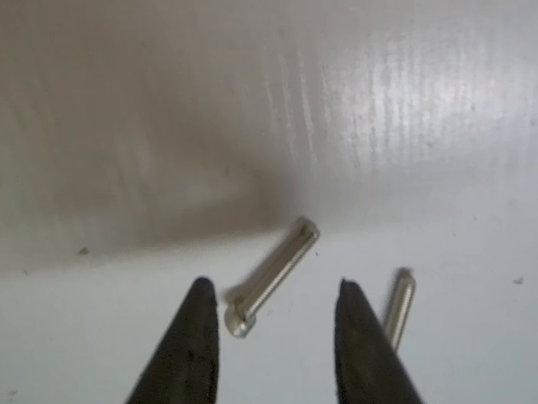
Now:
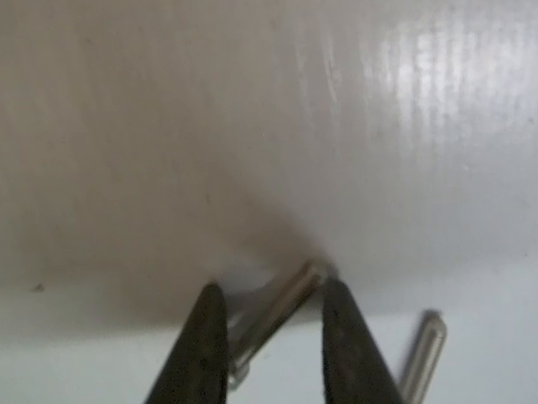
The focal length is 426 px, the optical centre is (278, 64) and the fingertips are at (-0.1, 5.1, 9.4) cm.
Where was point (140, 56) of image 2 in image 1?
[180, 55]
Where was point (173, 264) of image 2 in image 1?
[194, 224]
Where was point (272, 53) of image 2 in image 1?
[280, 54]
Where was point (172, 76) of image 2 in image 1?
[203, 71]
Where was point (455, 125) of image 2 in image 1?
[417, 111]
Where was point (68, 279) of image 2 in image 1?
[109, 242]
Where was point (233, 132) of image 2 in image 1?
[247, 115]
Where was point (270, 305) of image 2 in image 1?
[272, 260]
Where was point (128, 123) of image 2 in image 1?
[167, 108]
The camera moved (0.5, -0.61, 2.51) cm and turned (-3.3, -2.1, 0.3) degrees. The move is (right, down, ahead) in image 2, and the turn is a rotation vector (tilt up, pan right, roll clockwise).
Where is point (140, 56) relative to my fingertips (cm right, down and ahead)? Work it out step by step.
Match in image 1: (180, 55)
Lens distortion: small
Without the rotation = (180, 55) rotated by (3.3, 2.1, -0.3) degrees = (196, 31)
Disparity in x = 196 - 140 = 56 px
Pixels from centre = 196 - 278 = -82 px
Depth = (focal length × move right - pixels from centre × move ahead) / disparity = (426 × 0.5 - (-82) × 2.51) / 56 = (213 - (-205.82)) / 56 = 418.82 / 56 = 7.5 cm
Right of the camera = (x - centre x) × depth / focal length = (140 - 278) × 7.5 / 426 = -2.4 cm
Down from the camera = (y - centre y) × depth / focal length = (56 - 64) × 7.5 / 426 = -0.1 cm
Offset = (right, down, depth) - fingertips = (-2.4, -0.1, 7.5) - (-0.1, 5.1, 9.4) = (-2.3, -5.2, -1.9) cm
Would closing now pinch that exact spot? no
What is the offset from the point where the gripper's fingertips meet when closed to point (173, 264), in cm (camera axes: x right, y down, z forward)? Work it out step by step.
Match in image 1: (194, 224)
Lens distortion: small
Without the rotation = (194, 224) rotated by (3.3, 2.1, -0.3) degrees = (212, 196)
Disparity in y = 196 - 264 = -68 px
Pixels from centre = 196 - 64 = 132 px
Depth = (focal length × move down - pixels from centre × move ahead) / disparity = (426 × (-0.61) - 132 × 2.51) / (-68) = (-259.86 - 331.32) / (-68) = -591.18 / (-68) = 8.7 cm
Right of the camera ≈ -2.1 cm
Down from the camera ≈ 3.8 cm
Offset = (right, down, depth) - fingertips = (-2.1, 3.8, 8.7) - (-0.1, 5.1, 9.4) = (-2.0, -1.3, -0.7) cm
Would closing now pinch that exact spot? maybe
